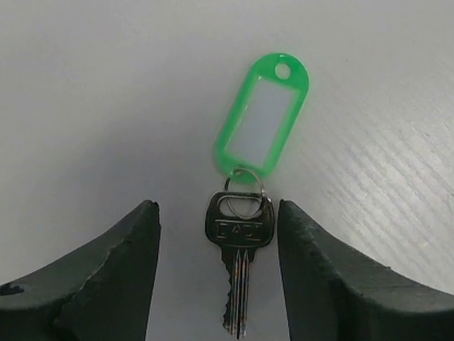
1. How much reach is still needed along the approach axis to get level with the green plastic tag located at x=254, y=134?
around 22 millimeters
2. Within 30 millimeters, is the end effector aimed at the green plastic tag located at x=254, y=134?
yep
